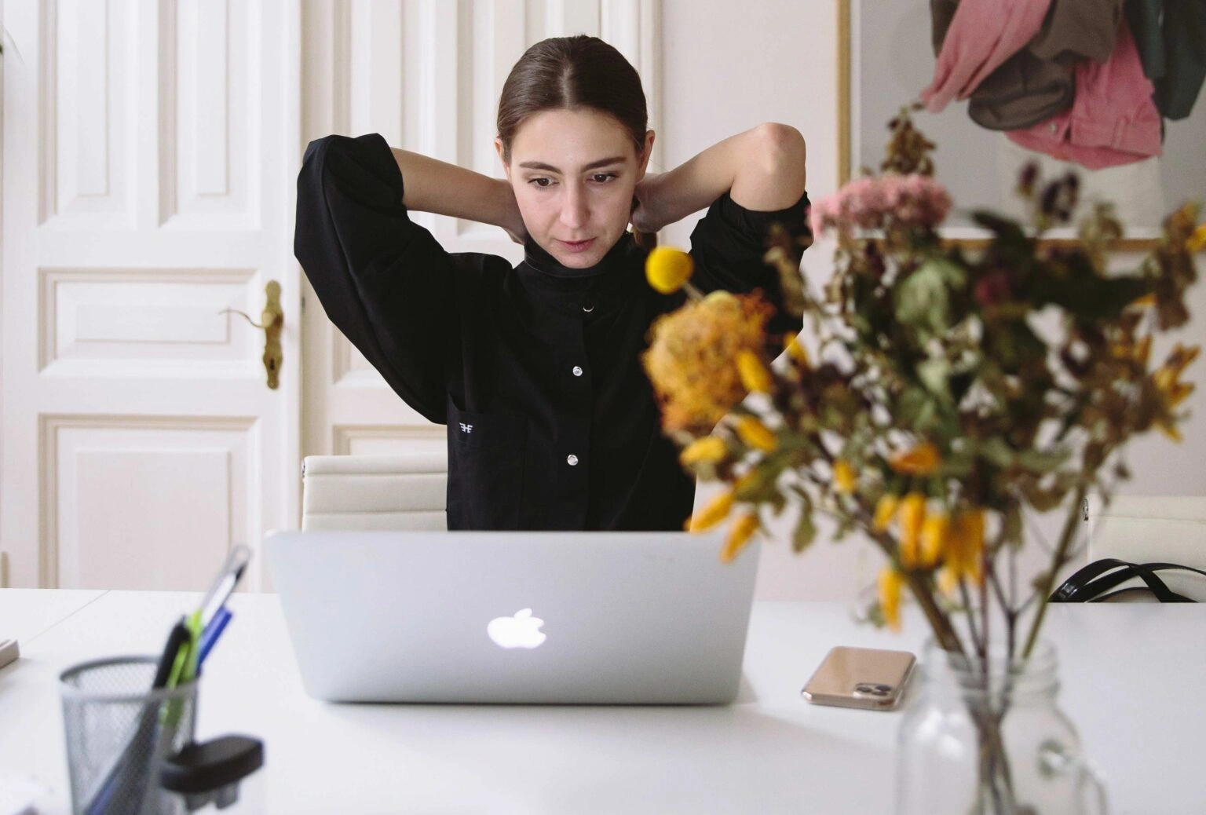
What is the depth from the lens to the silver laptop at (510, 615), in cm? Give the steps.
Edges: (280, 603), (753, 603)
Real size across the line of sight ≈ 37.5 cm
Size in pixels = 753 − 280 = 473 px
Focal length ≈ 1120 px
Depth = focal length × real size ÷ size in pixels = 1120 × 37.5 ÷ 473 = 88.8 cm
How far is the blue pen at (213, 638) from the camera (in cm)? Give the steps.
Edges: (231, 611), (195, 673)
Real size across the line of sight ≈ 4.7 cm
Size in pixels = √((231 − 195)² + (673 − 611)²) = 72 px
Depth = focal length × real size ÷ size in pixels = 1120 × 4.7 ÷ 72 = 73.1 cm
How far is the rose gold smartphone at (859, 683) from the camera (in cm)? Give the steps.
Edges: (812, 675), (909, 682)
Real size across the line of sight ≈ 8.9 cm
Size in pixels = √((909 − 812)² + (682 − 675)²) = 97 px
Depth = focal length × real size ÷ size in pixels = 1120 × 8.9 ÷ 97 = 102.8 cm
